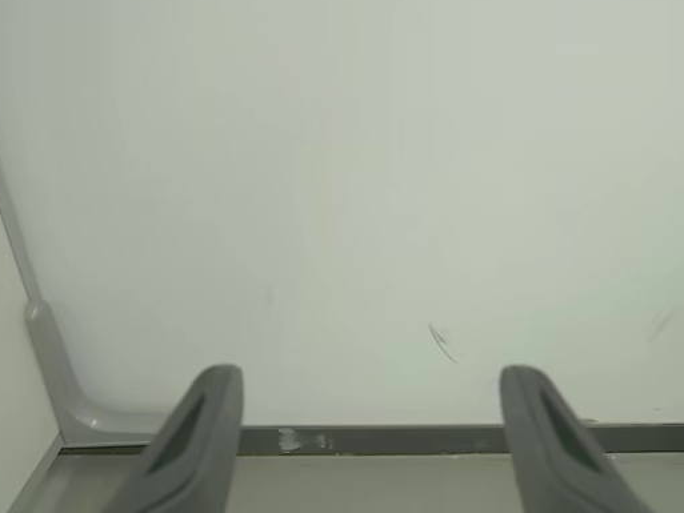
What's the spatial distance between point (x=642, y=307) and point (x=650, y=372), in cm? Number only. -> 10.1
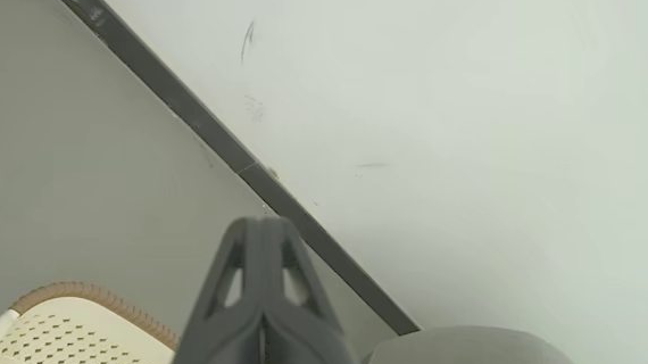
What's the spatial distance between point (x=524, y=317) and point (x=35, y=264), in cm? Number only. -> 84.3
